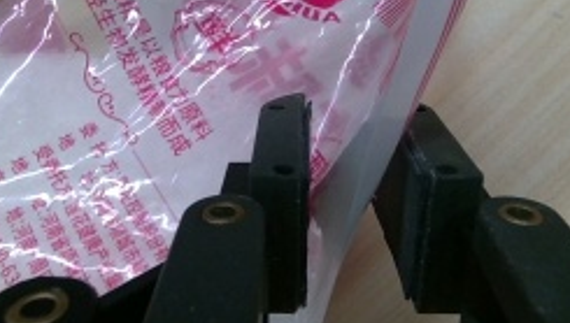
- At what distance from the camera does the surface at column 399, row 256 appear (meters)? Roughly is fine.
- About 0.09 meters
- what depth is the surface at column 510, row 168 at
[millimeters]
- About 124 millimeters
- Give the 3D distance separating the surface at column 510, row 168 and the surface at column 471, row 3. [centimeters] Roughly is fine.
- About 5 centimeters
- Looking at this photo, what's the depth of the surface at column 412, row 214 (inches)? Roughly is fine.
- About 3 inches
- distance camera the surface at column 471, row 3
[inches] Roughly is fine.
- About 6 inches
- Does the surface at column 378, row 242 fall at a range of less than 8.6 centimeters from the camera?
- No
